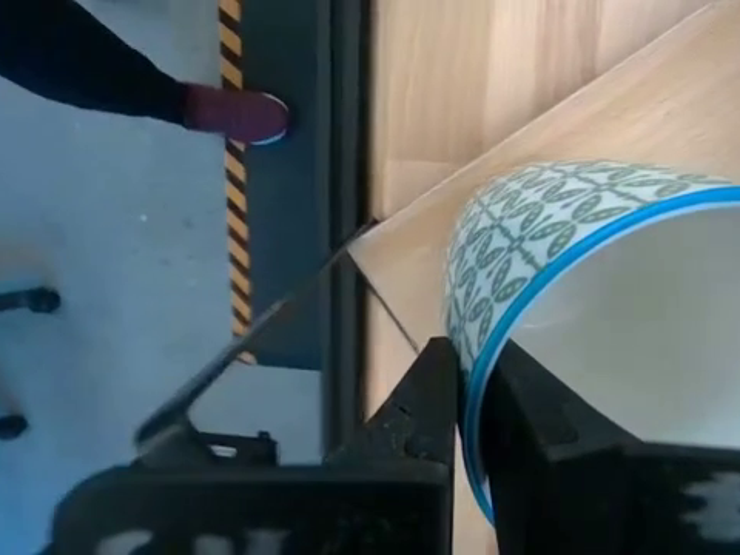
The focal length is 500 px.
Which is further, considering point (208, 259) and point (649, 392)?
point (208, 259)

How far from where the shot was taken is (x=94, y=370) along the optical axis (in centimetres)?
127.9

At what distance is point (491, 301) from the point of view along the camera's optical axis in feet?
0.29

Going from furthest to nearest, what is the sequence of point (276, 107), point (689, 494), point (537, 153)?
point (276, 107) → point (537, 153) → point (689, 494)

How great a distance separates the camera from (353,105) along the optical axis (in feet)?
0.76

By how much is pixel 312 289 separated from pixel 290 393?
0.96 meters

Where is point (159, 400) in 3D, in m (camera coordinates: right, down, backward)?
(-0.515, 0.302, -1.270)

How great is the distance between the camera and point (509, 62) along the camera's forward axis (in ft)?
0.70

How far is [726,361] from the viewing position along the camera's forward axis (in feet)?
0.39

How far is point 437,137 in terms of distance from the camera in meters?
0.23

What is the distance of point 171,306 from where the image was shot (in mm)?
1185

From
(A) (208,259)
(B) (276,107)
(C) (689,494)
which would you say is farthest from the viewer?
(A) (208,259)

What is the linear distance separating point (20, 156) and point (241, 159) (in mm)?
523

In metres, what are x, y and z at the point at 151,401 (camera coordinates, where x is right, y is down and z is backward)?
(-0.536, 0.307, -1.276)

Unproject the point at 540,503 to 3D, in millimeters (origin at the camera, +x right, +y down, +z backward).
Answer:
(20, 27, -57)

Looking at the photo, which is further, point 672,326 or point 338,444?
point 338,444

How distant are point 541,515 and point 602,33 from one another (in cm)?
21.3

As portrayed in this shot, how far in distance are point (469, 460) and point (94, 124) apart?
123.2 centimetres

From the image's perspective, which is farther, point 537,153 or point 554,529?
point 537,153

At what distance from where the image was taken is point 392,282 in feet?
0.68

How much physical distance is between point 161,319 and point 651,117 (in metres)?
1.19

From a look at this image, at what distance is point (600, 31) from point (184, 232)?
1050 mm

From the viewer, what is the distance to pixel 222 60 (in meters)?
0.98
